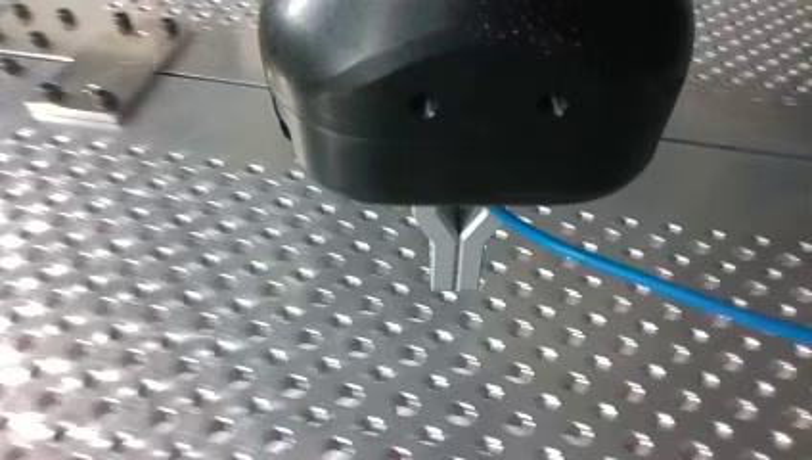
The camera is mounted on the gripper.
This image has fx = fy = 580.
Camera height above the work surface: 190 millimeters.
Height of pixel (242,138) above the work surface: 0 millimeters.
